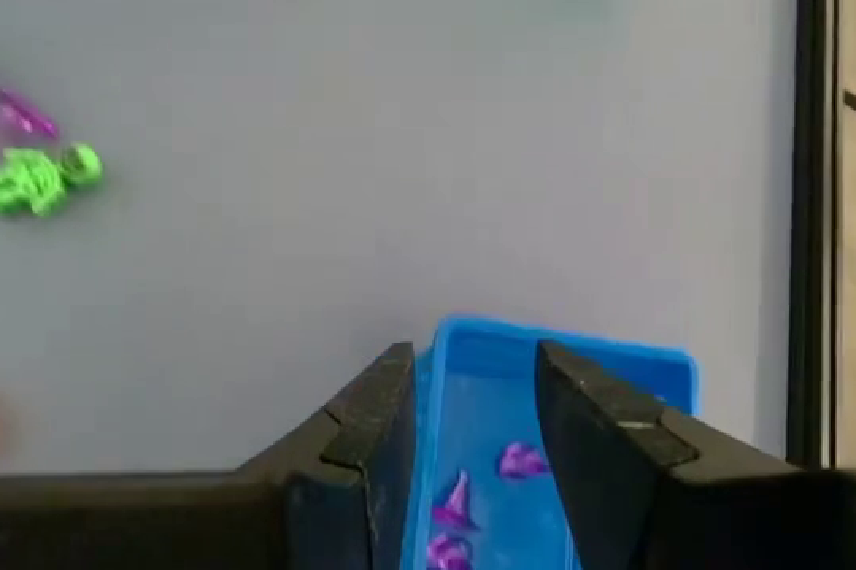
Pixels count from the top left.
How far in front of the end effector tip, along its axis, is the green skeleton near (37, 178)?
about 2.6 in
How far do you have to raise or lower the gripper, in its own frame, to point straight at the green skeleton near (37, 178)?
up: 1.2 in
Looking at the image, is the green skeleton near (37, 178) situated on the gripper's left or right?
left
